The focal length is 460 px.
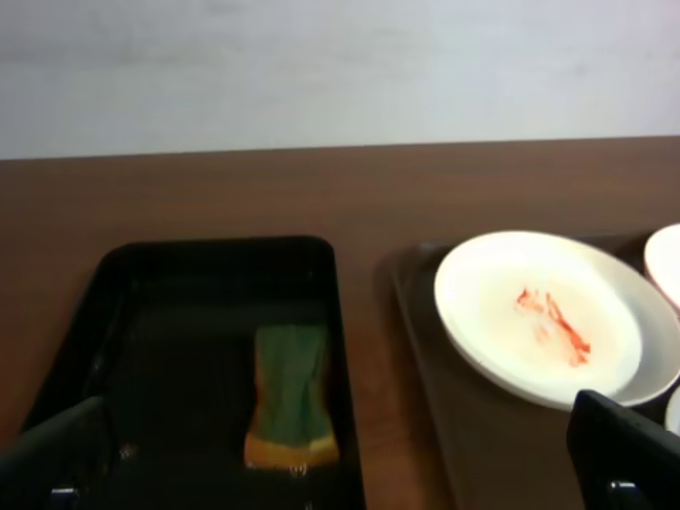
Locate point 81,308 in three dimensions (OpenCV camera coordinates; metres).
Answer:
(-0.186, 0.038, 0.332)

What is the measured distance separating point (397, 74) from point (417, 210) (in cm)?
18.7

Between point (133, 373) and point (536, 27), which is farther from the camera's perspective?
point (536, 27)

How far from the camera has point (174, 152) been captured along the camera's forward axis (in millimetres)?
599

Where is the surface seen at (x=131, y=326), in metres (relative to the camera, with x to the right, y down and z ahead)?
(-0.165, 0.057, 0.365)

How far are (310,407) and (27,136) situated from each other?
51.8cm

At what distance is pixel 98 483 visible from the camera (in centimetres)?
8.7

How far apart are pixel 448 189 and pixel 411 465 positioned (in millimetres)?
340

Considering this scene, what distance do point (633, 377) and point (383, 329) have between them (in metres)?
0.19

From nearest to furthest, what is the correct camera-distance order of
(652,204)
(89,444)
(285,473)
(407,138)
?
(89,444)
(285,473)
(652,204)
(407,138)

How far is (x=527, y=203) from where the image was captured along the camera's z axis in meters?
0.52

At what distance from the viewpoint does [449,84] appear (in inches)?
22.98

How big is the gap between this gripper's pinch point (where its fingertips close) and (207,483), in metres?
0.22

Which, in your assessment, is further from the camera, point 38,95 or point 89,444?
point 38,95

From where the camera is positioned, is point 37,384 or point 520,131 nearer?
point 37,384

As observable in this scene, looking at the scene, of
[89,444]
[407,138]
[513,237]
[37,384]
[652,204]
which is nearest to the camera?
[89,444]

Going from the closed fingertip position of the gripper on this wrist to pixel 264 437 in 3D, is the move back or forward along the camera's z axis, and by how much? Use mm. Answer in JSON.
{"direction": "forward", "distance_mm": 173}

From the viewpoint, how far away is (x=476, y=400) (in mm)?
319

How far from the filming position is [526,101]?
612 mm

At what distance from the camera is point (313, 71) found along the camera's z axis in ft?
1.82

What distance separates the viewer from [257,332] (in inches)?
12.88

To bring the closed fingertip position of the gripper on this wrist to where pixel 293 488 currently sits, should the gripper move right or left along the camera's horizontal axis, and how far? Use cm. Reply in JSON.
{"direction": "left", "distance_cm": 2.7}

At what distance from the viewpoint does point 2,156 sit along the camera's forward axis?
57.4 cm

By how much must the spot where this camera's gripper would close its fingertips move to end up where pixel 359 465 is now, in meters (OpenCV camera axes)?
(0.011, 0.086, 0.167)

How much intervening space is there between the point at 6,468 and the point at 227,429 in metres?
0.25

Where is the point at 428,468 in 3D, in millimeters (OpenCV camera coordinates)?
(55, 132, 282)

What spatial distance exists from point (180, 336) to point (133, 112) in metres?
0.34
